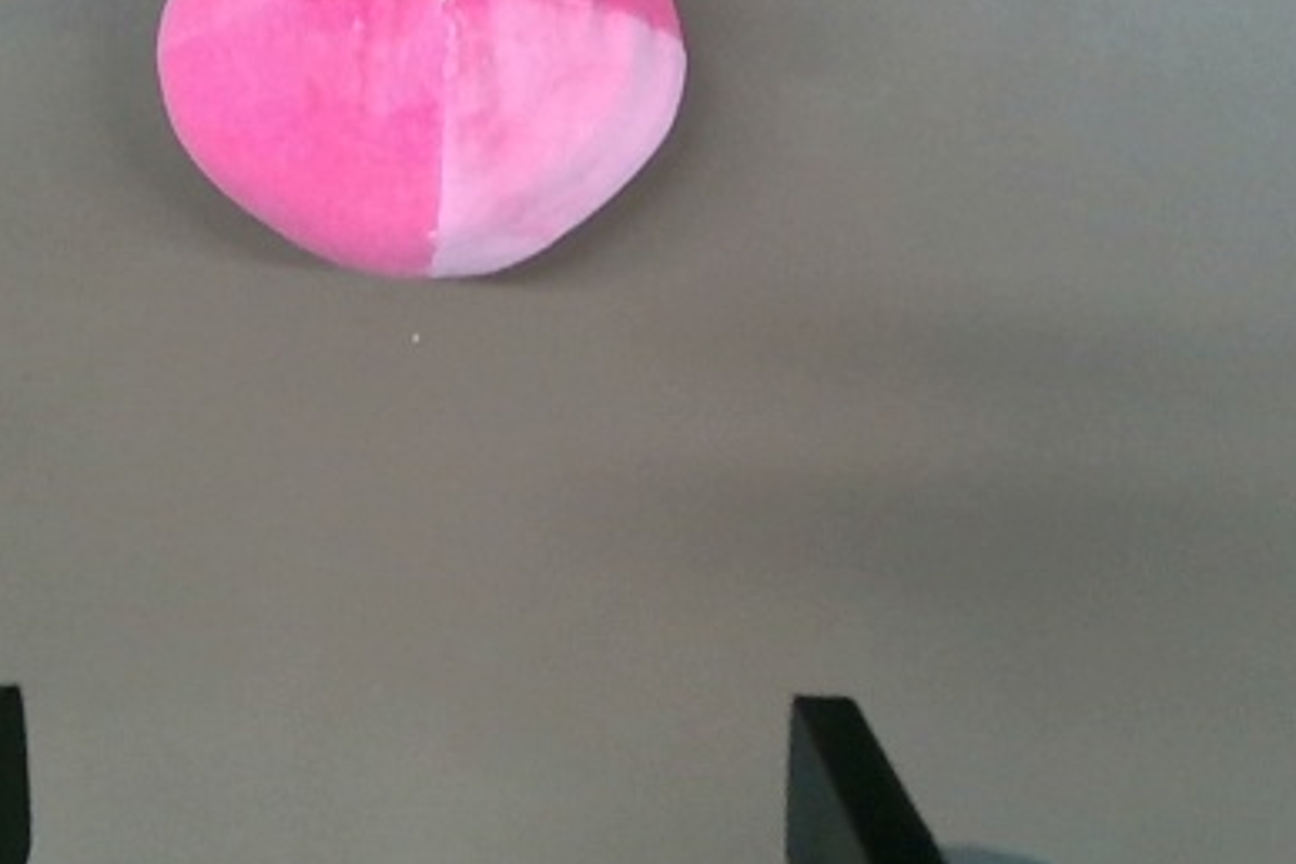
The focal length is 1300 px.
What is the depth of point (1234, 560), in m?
0.586
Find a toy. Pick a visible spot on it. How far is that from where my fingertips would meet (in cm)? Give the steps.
Where the fingertips would meet: at (422, 728), depth: about 16.4 cm
Toy: at (420, 48), depth: about 39.8 cm
Forward = object depth - fingertip depth = 39.8 - 16.4 = 23.4 cm
Right of the fingertips: about -1.6 cm
Down from the fingertips: about -12.3 cm
Straight-line distance = sqrt(forward^2 + right^2 + down^2) = sqrt(23.4^2 + (-1.6)^2 + (-12.3)^2) = 26.5 cm
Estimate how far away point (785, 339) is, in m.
0.564
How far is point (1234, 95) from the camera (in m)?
0.543
